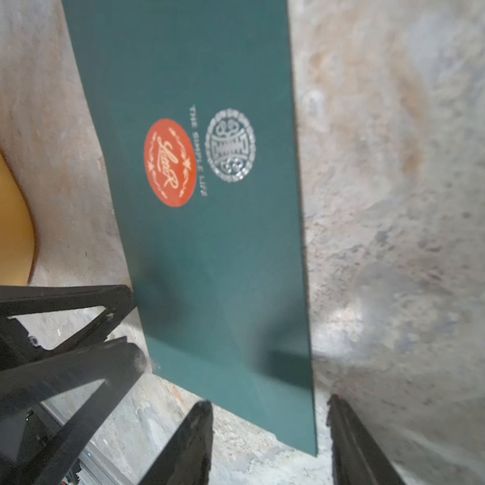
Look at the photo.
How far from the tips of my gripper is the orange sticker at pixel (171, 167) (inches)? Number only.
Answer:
3.8
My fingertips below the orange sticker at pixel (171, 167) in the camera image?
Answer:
yes
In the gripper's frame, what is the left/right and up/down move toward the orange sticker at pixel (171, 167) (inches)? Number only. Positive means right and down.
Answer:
(-1.6, -2.7)
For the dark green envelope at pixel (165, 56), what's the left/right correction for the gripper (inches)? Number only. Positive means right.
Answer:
-1.5
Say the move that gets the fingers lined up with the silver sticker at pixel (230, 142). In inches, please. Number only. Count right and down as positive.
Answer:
(-0.6, -3.1)
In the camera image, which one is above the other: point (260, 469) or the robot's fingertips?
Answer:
the robot's fingertips
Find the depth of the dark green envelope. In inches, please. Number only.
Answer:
3.9
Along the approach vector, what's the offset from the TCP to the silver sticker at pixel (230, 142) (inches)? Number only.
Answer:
1.4
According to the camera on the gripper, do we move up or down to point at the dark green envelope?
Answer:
up
